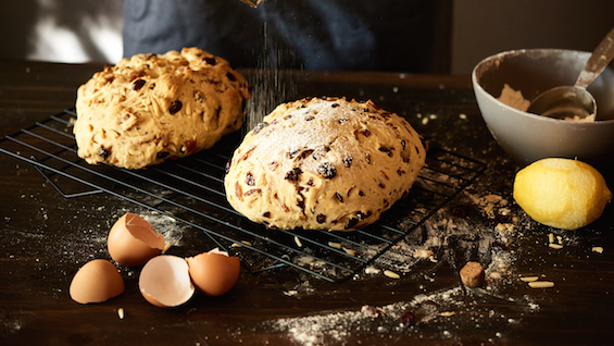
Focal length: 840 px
What depth would a depth sensor at the camera report for the lemon? No need to be exact. Answer: ~0.73 m.
Work out how far the stollen bread loaf at pixel x=323, y=165 is from the camera's viewpoint. No need to be exact. Answer: ~0.72 m.
Judging from the image, how far is the lemon at pixel x=561, y=193 from the metal spoon in bowl at pixel x=578, y=91? No need to be exact. Answer: ~0.17 m.
the camera and the metal spoon in bowl more than 0.5 m apart? Answer: Yes.
Tell me the distance from the viewpoint to the cracked eggshell at pixel x=134, y=241. No need to be exact. Answer: ~0.68 m.
Please tell me the depth of the spot at x=512, y=246 as seen from the camera. No need to be exact. Answer: ~0.73 m.
